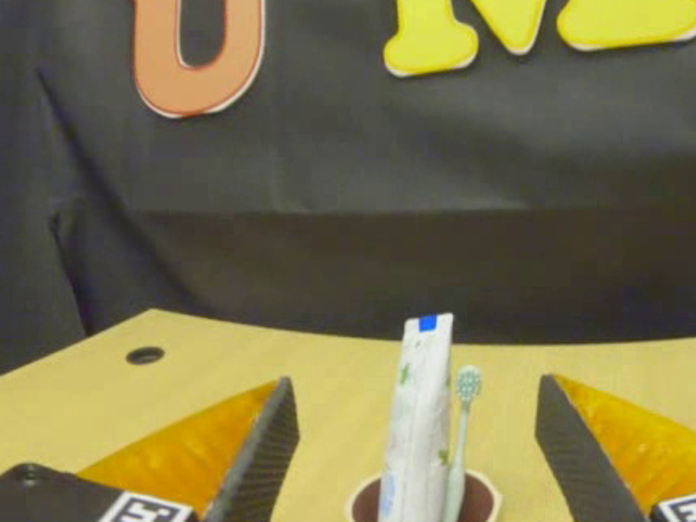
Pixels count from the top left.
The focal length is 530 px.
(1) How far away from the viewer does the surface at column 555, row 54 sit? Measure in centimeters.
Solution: Roughly 45.0 centimeters from the viewpoint.
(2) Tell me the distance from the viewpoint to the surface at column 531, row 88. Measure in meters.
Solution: Depth: 0.472 meters.
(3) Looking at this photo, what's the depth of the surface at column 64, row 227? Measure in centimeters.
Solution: 97.9 centimeters or so.
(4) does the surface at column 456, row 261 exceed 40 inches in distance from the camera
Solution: No
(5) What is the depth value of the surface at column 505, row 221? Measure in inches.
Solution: About 20.6 inches.
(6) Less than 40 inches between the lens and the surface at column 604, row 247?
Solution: Yes
